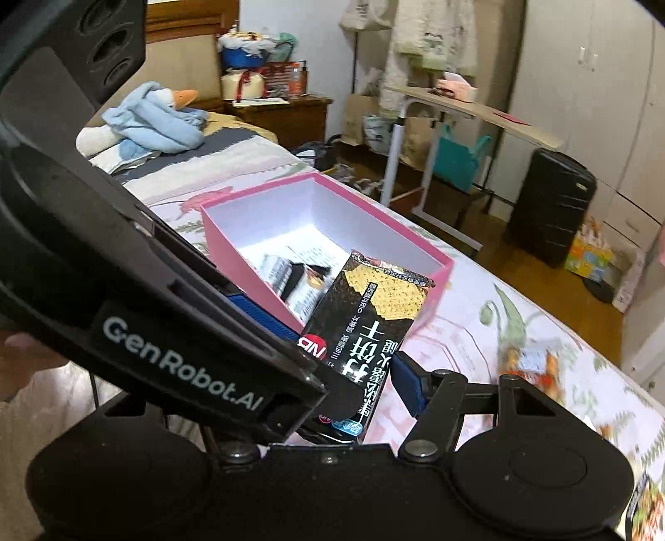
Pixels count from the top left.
Query: whats closer to the camera the point at (316, 289) or the point at (88, 125)
Result: the point at (316, 289)
Query: whats closer to the camera the point at (513, 174) or the point at (387, 368)
Result: the point at (387, 368)
Query: whats closer to the camera the point at (162, 147) or the point at (527, 159)
Result: the point at (162, 147)
Query: Please tell me the depth of the point at (502, 212) as seen from the camera. In metres, please.
Result: 1.56 metres
